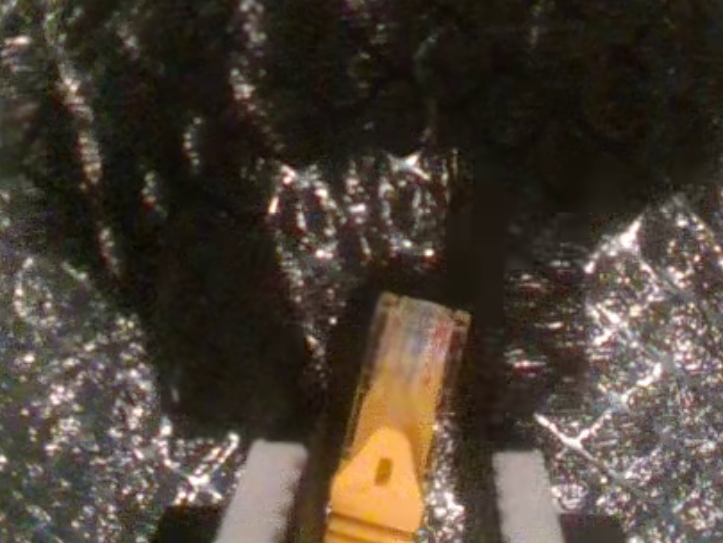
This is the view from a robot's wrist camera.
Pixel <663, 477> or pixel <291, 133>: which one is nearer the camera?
Pixel <291, 133>
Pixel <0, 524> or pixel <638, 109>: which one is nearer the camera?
Pixel <638, 109>
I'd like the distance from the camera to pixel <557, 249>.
13 cm
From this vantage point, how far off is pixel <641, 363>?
14 cm
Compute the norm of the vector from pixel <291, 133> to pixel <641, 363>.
6 cm
